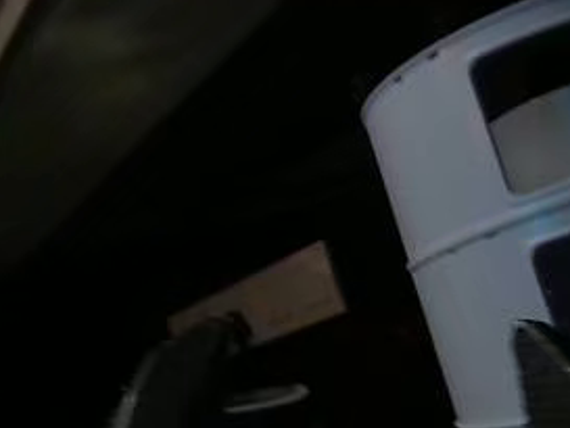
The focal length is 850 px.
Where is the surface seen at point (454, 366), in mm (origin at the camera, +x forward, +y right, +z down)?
(460, 93, 83)

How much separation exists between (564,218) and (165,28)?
1.486 ft

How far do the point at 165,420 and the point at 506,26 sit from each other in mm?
367

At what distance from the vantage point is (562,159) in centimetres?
43.3

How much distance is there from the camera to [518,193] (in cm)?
44.3

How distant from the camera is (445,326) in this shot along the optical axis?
0.460 metres

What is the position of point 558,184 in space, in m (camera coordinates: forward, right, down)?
(0.400, 0.130, -0.015)

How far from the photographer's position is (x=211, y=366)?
0.294 ft

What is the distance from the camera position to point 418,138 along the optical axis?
44.8 centimetres

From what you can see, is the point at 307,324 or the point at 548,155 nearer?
the point at 548,155

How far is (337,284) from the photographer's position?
0.876 m

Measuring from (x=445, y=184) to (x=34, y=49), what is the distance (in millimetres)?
410

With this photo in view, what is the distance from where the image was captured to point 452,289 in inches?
17.56

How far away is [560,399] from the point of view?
91mm

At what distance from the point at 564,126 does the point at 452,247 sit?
86mm

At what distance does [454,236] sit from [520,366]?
33.4 cm

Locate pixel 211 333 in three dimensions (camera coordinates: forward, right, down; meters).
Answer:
(0.099, -0.009, 0.014)

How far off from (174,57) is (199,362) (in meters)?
0.752

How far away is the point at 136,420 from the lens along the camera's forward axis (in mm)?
80
